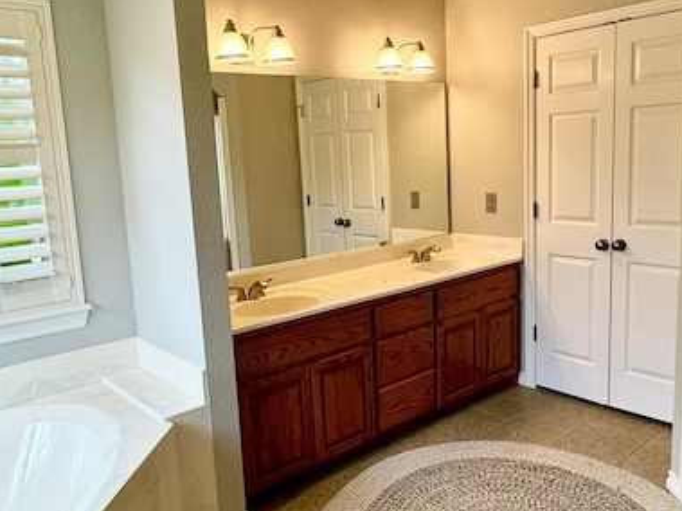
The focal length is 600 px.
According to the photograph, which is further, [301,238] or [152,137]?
[301,238]

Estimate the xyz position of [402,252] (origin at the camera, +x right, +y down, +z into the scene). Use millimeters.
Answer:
(376, -17, 3664)

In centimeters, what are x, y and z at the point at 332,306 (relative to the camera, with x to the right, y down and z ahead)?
(-4, 23, 267)

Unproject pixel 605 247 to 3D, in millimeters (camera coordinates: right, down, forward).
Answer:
(1427, -44, 3206)

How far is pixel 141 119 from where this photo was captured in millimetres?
2362

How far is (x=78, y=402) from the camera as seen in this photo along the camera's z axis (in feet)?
7.72

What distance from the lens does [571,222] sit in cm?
334

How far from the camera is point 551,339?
3.57 meters

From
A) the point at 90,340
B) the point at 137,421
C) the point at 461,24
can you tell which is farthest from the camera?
the point at 461,24

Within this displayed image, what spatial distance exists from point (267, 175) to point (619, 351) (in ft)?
6.97

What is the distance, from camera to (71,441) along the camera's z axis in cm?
218

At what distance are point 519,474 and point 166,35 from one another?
2.35 metres

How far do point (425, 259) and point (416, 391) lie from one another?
867 millimetres

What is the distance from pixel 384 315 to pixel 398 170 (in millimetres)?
1062

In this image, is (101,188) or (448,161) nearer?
(101,188)

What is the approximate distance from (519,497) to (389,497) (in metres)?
0.55

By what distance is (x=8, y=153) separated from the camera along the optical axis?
7.59 ft

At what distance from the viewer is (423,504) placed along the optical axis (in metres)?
2.54

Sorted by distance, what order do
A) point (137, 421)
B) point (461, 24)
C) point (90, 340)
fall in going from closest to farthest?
point (137, 421)
point (90, 340)
point (461, 24)

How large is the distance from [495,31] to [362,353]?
6.81 feet

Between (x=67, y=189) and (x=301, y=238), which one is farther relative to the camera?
(x=301, y=238)

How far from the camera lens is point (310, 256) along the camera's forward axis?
325 cm

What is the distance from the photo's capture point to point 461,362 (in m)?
3.34
